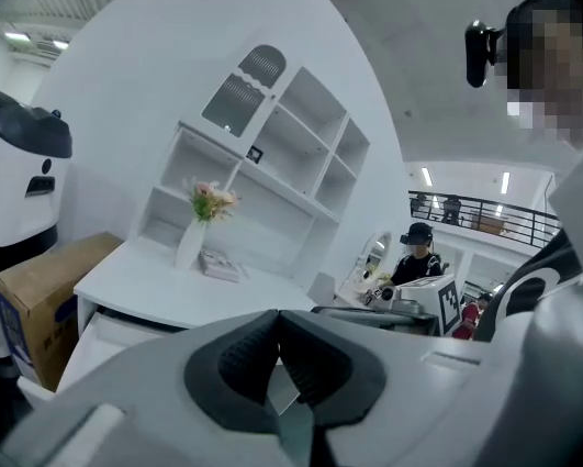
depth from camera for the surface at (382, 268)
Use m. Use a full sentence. The surface at (382, 268) appears at a camera distance of 2.10m.
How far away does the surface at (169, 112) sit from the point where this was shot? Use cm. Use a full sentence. The surface at (169, 112) has a depth from the camera of 63cm.
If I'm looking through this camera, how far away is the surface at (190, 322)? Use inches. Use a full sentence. The surface at (190, 322) sits 14in from the camera.
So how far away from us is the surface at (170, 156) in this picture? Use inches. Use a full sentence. The z-distance from the camera to the surface at (170, 156) is 21in.
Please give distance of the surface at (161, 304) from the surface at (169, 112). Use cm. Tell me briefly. Straight-line distance, the surface at (161, 304) to the surface at (169, 112): 94cm.
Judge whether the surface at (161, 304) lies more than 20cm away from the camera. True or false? true
